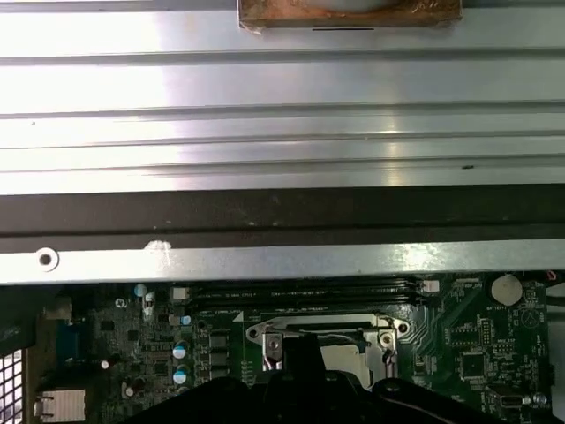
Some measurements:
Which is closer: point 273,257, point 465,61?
In the depth comparison of point 273,257 and point 465,61, the closer one is point 273,257.

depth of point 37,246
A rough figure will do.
Point 37,246 is at a depth of 3 inches.

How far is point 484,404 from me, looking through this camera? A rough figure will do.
The z-distance from the camera to point 484,404 is 9 inches.

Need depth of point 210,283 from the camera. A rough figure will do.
From the viewpoint of this photo, point 210,283 is 8 inches away.

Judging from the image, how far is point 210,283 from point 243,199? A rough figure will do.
From point 210,283 to point 243,199 it is 6 inches.

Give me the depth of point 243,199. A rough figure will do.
In camera coordinates, point 243,199 has a depth of 3 inches.

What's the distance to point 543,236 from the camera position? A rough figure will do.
Point 543,236 lies at roughly 3 inches from the camera.

